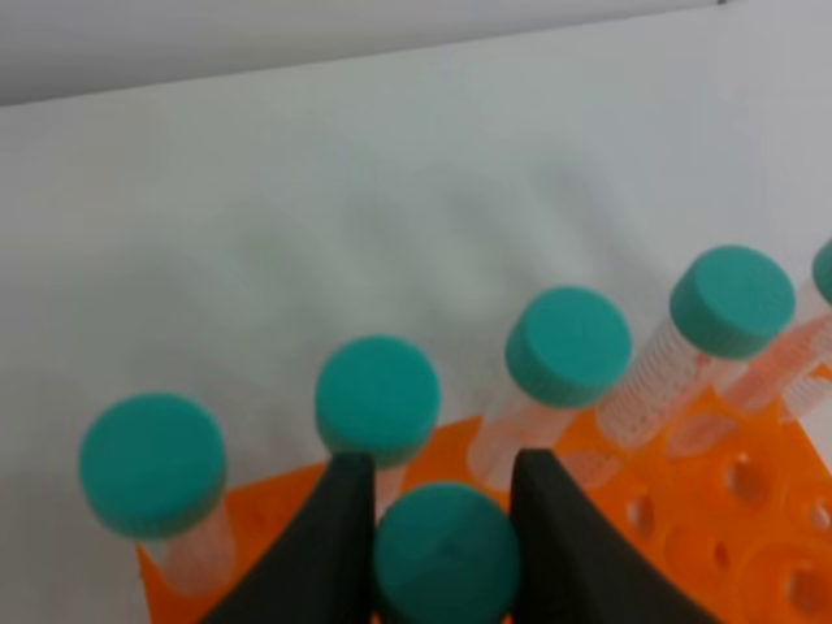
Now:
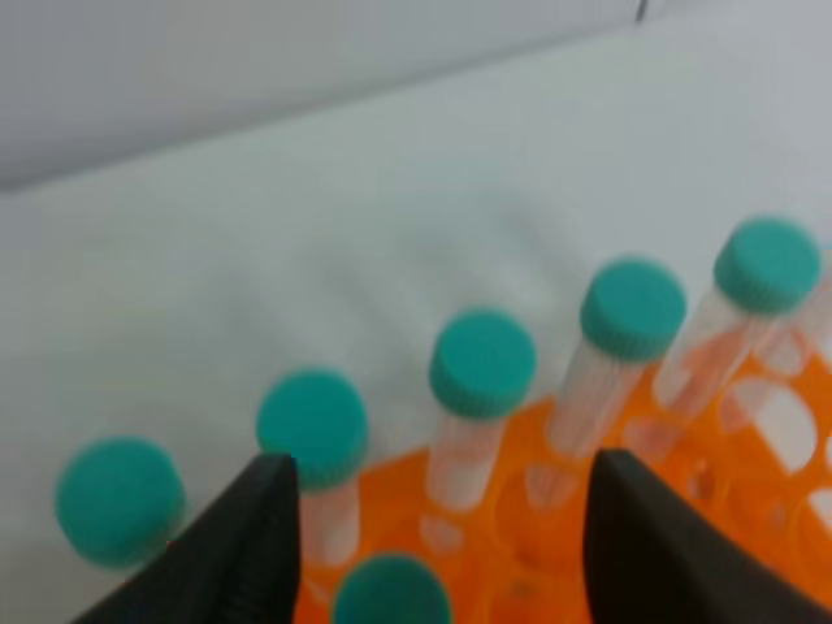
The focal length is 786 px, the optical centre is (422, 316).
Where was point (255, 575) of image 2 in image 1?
on the gripper
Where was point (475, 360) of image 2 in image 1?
[564, 342]
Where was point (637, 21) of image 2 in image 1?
out of view
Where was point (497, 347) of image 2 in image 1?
[589, 330]
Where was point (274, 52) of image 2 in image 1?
out of view
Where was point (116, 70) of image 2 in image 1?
out of view
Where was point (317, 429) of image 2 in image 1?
[391, 401]
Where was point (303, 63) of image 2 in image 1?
out of view
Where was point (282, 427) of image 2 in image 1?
[353, 394]
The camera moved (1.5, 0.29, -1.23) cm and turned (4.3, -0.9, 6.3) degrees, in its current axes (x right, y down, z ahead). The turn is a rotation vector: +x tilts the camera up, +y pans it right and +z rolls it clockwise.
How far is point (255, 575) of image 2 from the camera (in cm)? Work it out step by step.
Same point in image 1: it moves with the camera, so can't triangulate
Estimated depth ≈ 10.6 cm
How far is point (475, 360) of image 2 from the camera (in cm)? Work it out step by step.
Same point in image 1: (564, 342)
Lens distortion: small
Without the rotation = (564, 342) rotated by (-4.3, 0.9, -6.3) degrees = (583, 385)
Shift in x = 583 - 475 = 108 px
Pixels from centre = 583 - 422 = 161 px
Depth = (focal length · move right - pixels from centre · move ahead) / shift = (786 · 1.5 - 161 · (-1.23)) / 108 = (1179 - (-198.03)) / 108 = 1377.03 / 108 = 12.8 cm
